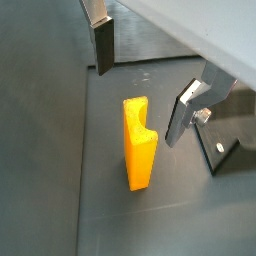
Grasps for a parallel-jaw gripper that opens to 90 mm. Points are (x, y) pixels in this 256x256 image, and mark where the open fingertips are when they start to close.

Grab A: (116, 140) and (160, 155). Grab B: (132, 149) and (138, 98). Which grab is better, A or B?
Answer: A

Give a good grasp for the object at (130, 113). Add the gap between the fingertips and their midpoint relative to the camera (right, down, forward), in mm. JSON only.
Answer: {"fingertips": [[114, 162], [158, 118]], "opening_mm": 76, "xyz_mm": [16, 10, 196]}

